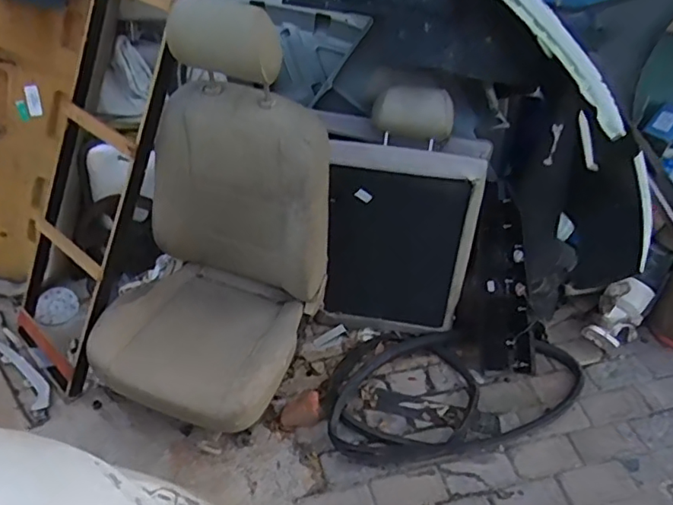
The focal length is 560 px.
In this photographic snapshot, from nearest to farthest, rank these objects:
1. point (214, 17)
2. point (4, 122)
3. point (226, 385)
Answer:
point (214, 17), point (226, 385), point (4, 122)

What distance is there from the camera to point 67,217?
5.595 feet

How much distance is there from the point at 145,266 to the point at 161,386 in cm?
59.2

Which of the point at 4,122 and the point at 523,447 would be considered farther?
the point at 4,122

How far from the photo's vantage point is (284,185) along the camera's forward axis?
142.7 centimetres

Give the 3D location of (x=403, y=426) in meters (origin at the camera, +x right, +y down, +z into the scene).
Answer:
(0.192, 0.501, 1.636)

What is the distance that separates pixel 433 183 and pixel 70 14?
46.85 inches

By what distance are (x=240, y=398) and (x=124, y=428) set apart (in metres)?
0.435

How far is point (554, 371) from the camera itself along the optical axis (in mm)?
1778

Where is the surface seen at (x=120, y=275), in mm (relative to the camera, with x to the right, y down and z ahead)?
(-782, 84, 1999)

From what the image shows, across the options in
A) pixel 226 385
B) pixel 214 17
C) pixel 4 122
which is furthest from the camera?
pixel 4 122

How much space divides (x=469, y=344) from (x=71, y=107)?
54.12 inches

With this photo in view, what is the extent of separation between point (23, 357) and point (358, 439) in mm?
1067

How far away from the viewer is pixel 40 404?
160.5cm

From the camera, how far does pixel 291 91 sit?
76.45 inches

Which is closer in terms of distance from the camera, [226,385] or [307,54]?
[226,385]

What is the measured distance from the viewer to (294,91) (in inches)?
76.38

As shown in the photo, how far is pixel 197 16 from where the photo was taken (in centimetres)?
118.6

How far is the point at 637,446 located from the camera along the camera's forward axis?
1.628 meters

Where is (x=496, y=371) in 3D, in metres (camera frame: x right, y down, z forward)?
(0.488, 0.363, 1.744)

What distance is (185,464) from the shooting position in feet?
4.968

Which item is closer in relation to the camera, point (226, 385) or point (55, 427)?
point (226, 385)

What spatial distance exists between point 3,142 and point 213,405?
1138 millimetres
